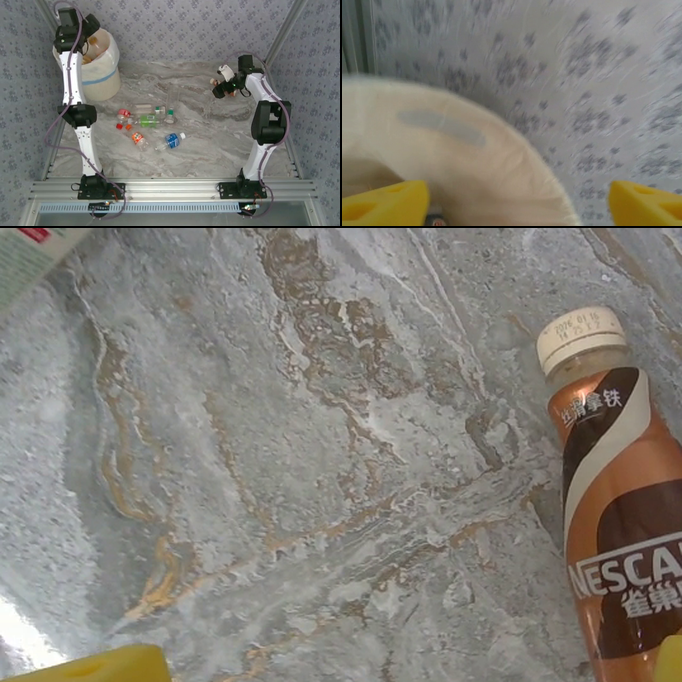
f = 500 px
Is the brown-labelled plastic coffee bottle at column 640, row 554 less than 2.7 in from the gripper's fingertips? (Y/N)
N
